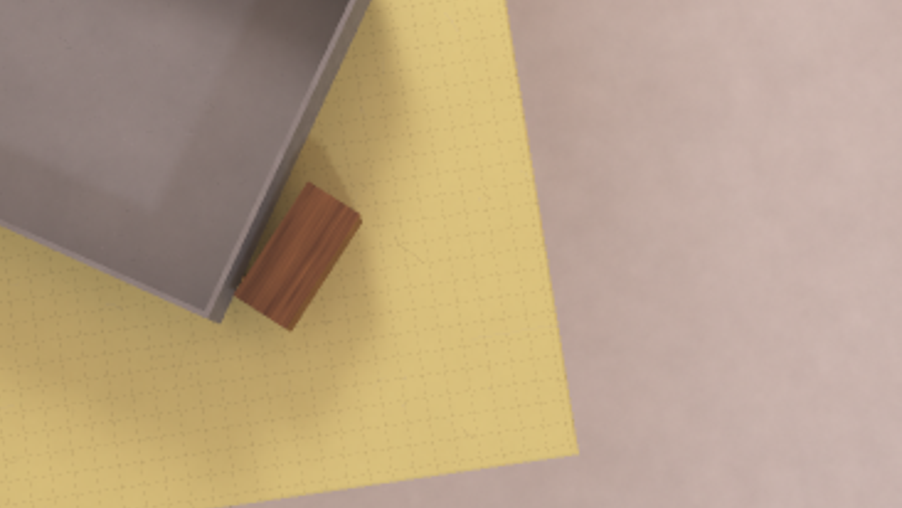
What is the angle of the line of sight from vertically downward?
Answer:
8°
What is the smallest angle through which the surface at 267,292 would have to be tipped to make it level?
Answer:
0°
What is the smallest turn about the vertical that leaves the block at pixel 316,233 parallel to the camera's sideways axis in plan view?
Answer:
58°
